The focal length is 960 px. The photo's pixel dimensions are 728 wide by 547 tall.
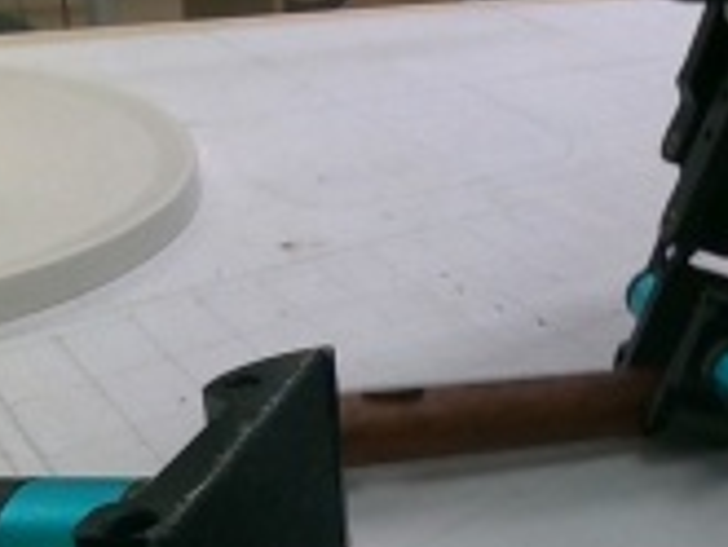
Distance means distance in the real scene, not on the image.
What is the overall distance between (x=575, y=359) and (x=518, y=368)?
0.018m

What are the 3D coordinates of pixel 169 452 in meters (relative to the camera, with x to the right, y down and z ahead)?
(-0.044, 0.042, 0.234)

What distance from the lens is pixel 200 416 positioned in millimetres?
246

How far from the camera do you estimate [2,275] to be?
286 millimetres

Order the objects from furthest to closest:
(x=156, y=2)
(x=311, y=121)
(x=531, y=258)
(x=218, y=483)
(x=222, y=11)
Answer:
1. (x=156, y=2)
2. (x=222, y=11)
3. (x=311, y=121)
4. (x=531, y=258)
5. (x=218, y=483)

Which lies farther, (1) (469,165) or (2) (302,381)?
(1) (469,165)

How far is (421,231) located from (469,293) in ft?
0.154

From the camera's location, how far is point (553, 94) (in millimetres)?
492

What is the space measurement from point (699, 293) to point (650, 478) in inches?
1.90

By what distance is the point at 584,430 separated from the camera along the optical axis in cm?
22.8

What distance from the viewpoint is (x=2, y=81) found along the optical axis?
426 mm

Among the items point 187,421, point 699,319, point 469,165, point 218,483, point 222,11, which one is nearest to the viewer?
point 218,483

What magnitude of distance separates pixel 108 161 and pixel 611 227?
0.177 meters

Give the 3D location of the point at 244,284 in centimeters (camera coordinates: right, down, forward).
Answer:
(-3.4, 0.4, 30.7)

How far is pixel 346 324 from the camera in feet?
0.940

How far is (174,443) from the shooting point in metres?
0.238

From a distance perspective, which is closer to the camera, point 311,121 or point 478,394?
point 478,394

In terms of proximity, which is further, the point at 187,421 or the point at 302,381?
the point at 187,421

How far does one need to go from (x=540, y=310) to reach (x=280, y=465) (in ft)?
0.694

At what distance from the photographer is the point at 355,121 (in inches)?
17.44

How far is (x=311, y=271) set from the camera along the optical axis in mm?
316

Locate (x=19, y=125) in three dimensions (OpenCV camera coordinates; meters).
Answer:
(-0.119, -0.052, 0.386)

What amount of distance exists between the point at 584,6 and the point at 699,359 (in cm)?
52.3
